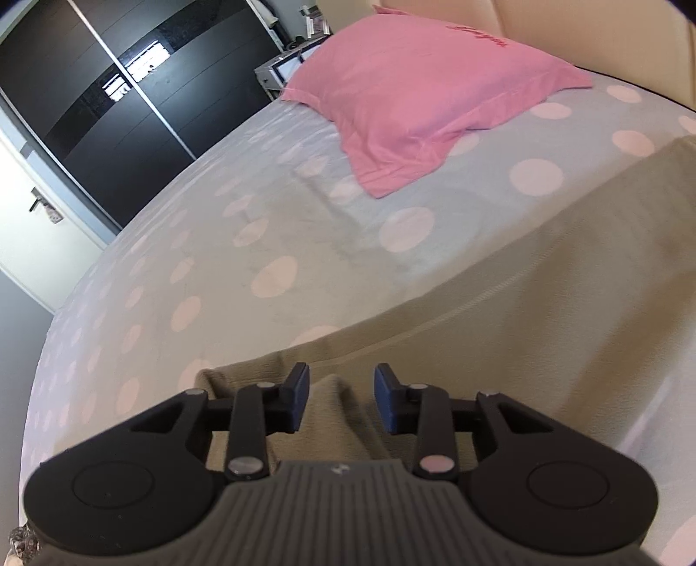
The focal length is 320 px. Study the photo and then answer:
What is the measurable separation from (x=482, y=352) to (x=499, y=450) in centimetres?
18.2

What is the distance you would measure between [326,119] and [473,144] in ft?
1.42

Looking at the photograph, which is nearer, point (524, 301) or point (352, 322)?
point (524, 301)

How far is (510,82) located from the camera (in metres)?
0.37

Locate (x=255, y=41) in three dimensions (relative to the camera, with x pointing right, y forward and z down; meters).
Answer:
(-0.566, 1.546, -1.595)

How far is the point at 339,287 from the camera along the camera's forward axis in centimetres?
35.5

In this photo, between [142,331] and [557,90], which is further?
[142,331]

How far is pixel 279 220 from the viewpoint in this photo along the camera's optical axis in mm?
500

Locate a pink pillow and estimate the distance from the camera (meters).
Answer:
(417, 91), 0.410 meters

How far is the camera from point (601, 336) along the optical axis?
0.18m

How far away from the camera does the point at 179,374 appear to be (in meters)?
0.40

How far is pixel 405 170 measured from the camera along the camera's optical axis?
422 mm

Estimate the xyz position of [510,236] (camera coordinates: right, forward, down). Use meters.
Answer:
(0.163, 0.290, -0.057)

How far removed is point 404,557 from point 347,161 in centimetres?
55.2

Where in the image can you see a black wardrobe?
[108, 96]

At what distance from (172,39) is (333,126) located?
1.69 m

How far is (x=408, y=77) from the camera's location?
0.43 m

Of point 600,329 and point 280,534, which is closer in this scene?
point 280,534

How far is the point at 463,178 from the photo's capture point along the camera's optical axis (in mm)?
368
